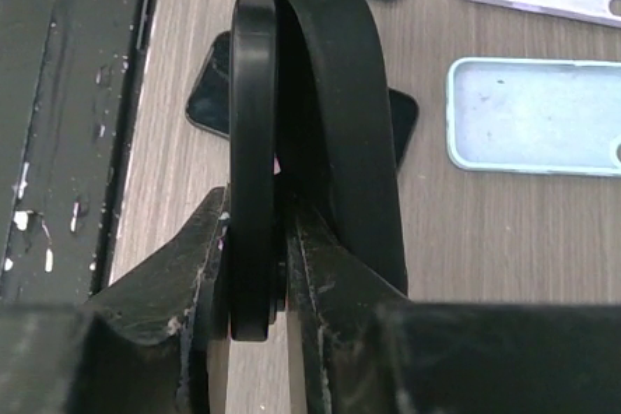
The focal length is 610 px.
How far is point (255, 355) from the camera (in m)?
0.377
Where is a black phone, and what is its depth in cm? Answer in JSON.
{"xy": [209, 116], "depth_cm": 40.4}
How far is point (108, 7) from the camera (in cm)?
43.3
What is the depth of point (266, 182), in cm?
10.3
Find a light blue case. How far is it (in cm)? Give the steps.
Location: (546, 116)
Opposite edges: (566, 173), (570, 61)
Apparent size = √((570 - 566)² + (173 - 61)²) = 112 px
Real size ≈ 7.7 cm
Distance from the camera = focal length · real size / apparent size = 610 · 7.7 / 112 = 41.9 cm
